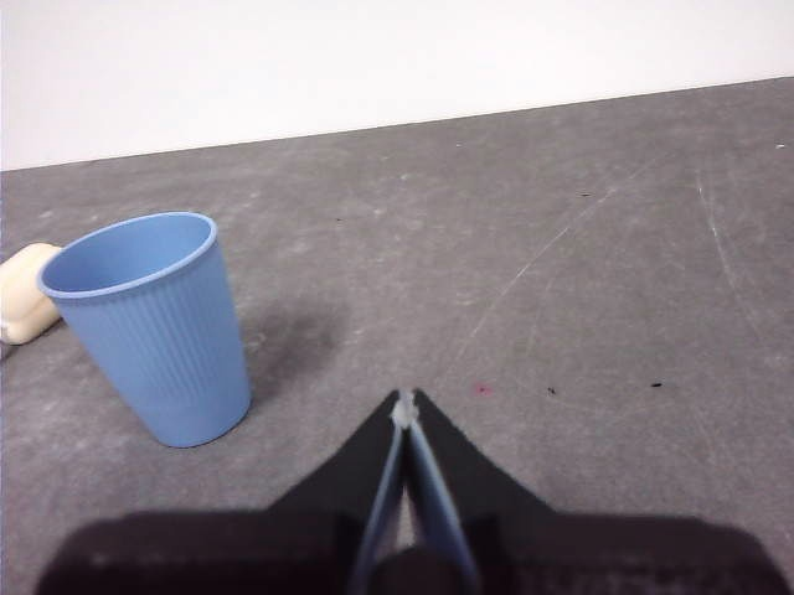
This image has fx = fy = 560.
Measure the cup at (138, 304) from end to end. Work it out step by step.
True size ≈ 12.0 cm
Endpoints: (120, 222), (169, 445)
Size in pixels = √((169 − 120)² + (445 − 222)²) = 228 px
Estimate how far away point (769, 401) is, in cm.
26.6
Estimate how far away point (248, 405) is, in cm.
31.5
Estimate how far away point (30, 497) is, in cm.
28.4
